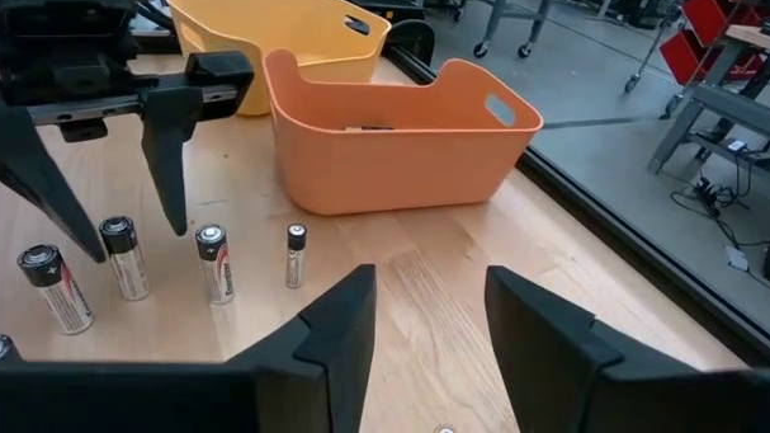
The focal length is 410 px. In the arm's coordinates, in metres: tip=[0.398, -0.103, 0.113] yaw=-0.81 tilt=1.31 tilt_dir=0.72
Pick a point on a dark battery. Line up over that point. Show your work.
Dark battery: pixel (6, 352)
Going straight down, the gripper lands: below the picture
Error right in the picture ~ -0.140 m
Error up in the picture ~ 0.010 m
Picture right, in the arm's axes = (cos(yaw), sin(yaw)) = (cos(-0.81), sin(-0.81)) = (0.689, -0.724)
Picture up, in the arm's axes = (-sin(yaw), cos(yaw)) = (0.724, 0.689)
Move = error right * picture right + error up * picture up = -0.140 * (0.689, -0.724) + 0.010 * (0.724, 0.689) = (-0.089, 0.108) m
Target = tip + move = (0.398, -0.103) + (-0.089, 0.108) = (0.309, 0.005) m
Distance to move = sqrt((-0.089)**2 + 0.108**2) = 0.140 m
Lined up already (within 0.02 m)? 0.140 >= 0.02, so no
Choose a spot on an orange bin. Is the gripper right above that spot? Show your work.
Orange bin: pixel (387, 147)
Going straight down, the gripper lands: below the picture
Error right in the picture ~ -0.009 m
Error up in the picture ~ 0.158 m
Picture right, in the arm's axes = (cos(yaw), sin(yaw)) = (cos(-0.81), sin(-0.81)) = (0.689, -0.724)
Picture up, in the arm's axes = (-sin(yaw), cos(yaw)) = (0.724, 0.689)
Move = error right * picture right + error up * picture up = -0.009 * (0.689, -0.724) + 0.158 * (0.724, 0.689) = (0.108, 0.115) m
Target = tip + move = (0.398, -0.103) + (0.108, 0.115) = (0.506, 0.012) m
Distance to move = sqrt(0.108**2 + 0.115**2) = 0.158 m
Lined up (within 0.02 m)? 0.158 >= 0.02, so no
